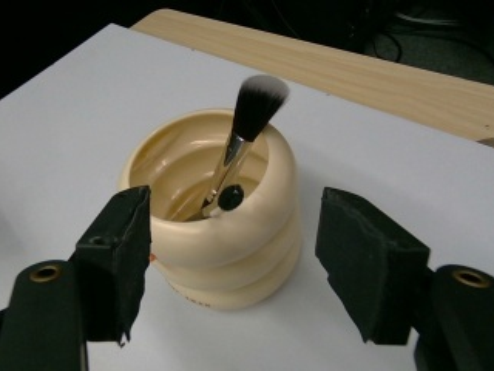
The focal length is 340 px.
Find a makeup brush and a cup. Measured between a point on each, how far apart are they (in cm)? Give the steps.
Makeup brush: pixel (264, 88), depth ≈ 16.5 cm
Cup: pixel (226, 255), depth ≈ 16.4 cm
Offset across the image ≈ 8.4 cm
Depth offset = 16.5 − 16.4 = 0.1 cm
Distance = √(offset across the image² + depth offset²) = √(8.4² + 0.1²) = 8.4 cm
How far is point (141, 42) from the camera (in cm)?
49.2
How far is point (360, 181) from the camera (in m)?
0.264
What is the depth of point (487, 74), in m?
1.209
